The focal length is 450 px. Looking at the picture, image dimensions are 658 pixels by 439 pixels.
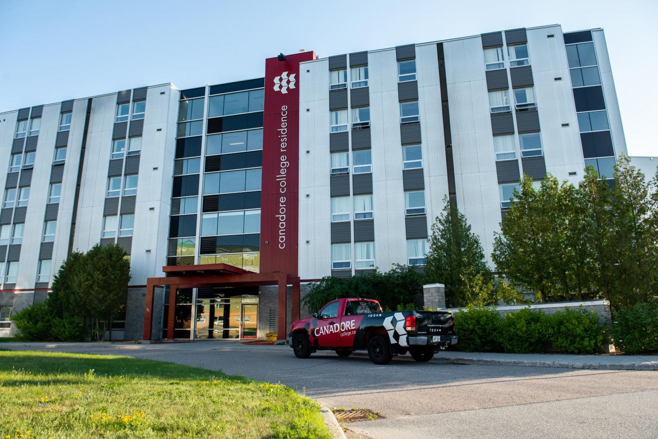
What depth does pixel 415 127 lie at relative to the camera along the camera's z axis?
1117 inches

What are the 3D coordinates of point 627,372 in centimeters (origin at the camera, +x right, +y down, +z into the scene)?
(635, 325, 961)

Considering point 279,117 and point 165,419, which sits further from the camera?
point 279,117

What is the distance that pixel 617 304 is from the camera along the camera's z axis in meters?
15.0

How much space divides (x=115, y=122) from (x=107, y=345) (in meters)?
18.6

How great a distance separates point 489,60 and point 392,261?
47.0ft

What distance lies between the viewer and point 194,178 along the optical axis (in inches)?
1271

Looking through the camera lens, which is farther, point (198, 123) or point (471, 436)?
point (198, 123)

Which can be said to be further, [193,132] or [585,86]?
[193,132]

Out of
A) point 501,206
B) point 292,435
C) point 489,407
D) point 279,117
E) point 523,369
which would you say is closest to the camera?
point 292,435

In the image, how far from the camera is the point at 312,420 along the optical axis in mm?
5012

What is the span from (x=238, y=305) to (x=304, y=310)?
5.10 meters

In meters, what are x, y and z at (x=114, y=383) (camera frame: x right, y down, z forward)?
(-3.53, 2.72, 7.46)

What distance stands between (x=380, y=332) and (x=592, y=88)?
898 inches

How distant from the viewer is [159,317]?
2952cm

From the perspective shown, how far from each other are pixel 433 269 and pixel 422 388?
1269 cm

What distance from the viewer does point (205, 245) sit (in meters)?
30.8

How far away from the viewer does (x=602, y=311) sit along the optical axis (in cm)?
1340

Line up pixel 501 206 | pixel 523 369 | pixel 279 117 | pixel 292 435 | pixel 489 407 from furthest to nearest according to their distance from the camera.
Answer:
pixel 279 117 → pixel 501 206 → pixel 523 369 → pixel 489 407 → pixel 292 435

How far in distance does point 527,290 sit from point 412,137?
13.7m

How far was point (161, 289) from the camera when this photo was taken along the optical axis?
3016 cm

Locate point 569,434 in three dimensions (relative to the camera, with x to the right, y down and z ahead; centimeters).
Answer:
(262, 235, 492)

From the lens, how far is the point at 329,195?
28.5 m
